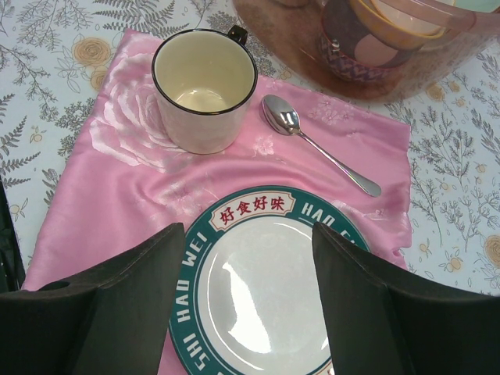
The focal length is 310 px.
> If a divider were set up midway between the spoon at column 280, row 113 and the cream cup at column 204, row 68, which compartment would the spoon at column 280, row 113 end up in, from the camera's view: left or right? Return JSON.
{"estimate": "right"}
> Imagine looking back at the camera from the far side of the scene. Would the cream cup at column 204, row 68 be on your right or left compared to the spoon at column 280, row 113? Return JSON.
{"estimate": "right"}
